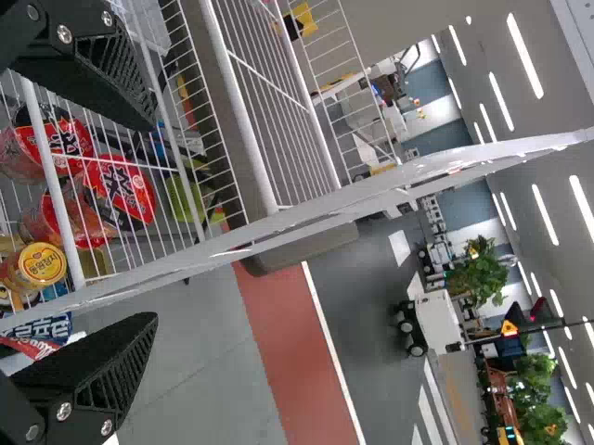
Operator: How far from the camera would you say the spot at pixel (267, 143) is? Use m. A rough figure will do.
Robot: Around 0.38 metres
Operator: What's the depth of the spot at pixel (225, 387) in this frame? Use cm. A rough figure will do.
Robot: Around 159 centimetres
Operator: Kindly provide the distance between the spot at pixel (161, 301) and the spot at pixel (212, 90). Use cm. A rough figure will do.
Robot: Around 102 centimetres
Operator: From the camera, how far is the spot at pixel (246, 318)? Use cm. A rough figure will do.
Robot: Around 190 centimetres
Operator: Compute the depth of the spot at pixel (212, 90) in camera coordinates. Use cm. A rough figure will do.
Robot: Around 66 centimetres
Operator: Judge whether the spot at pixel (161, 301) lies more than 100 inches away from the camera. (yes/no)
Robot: No
